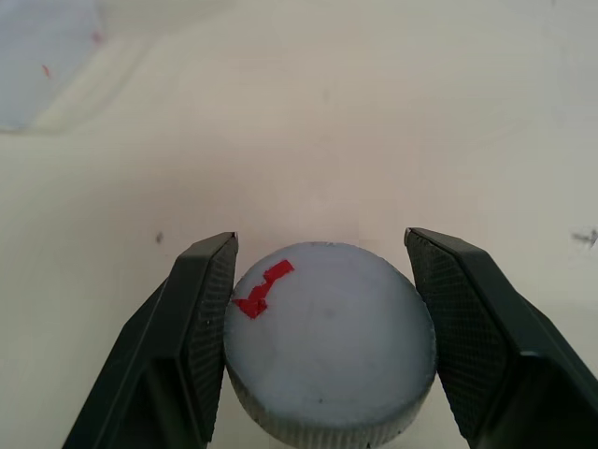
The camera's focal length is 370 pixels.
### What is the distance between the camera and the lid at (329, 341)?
73 millimeters.

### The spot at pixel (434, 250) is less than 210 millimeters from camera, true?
Yep.

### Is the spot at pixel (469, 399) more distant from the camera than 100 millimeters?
Nope.

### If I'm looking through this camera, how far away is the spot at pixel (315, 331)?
74 millimeters.

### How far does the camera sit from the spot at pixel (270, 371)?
70 millimeters.

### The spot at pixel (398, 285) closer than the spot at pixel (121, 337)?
Nope.

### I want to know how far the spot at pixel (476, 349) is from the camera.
65 millimeters.

